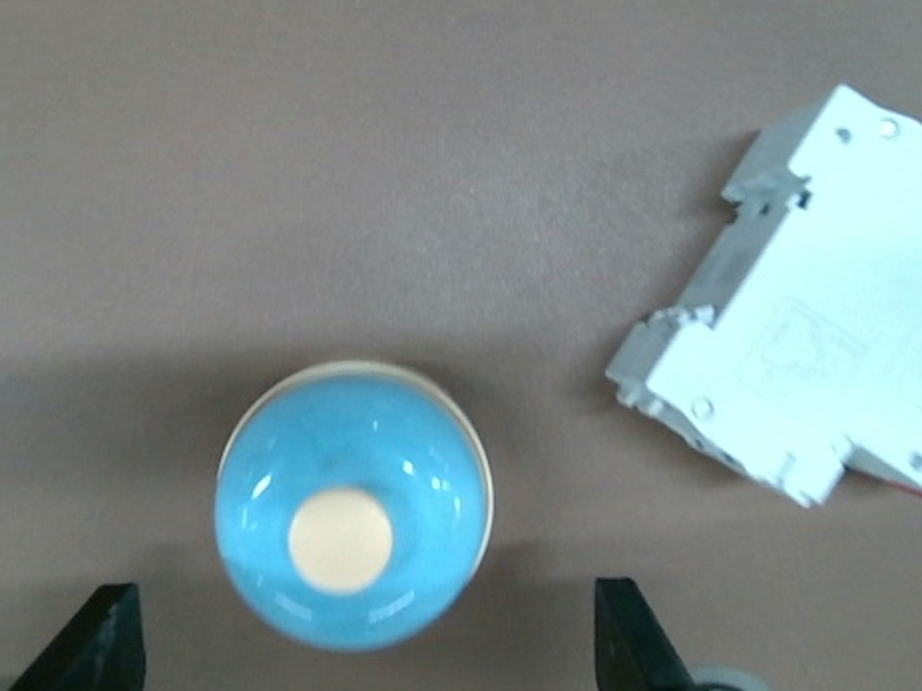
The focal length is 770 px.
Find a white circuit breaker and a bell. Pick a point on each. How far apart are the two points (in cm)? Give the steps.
White circuit breaker: at (831, 323), depth ≈ 15.3 cm
Bell: at (353, 508), depth ≈ 14.6 cm
Gap in the image plane ≈ 10.1 cm
Depth gap = 15.3 − 14.6 = 0.7 cm
Straight-line distance = √(gap in the image plane² + depth gap²) = √(10.1² + 0.7²) = 10.1 cm
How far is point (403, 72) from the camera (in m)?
0.187
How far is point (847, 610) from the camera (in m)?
0.187
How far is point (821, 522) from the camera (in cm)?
18.7
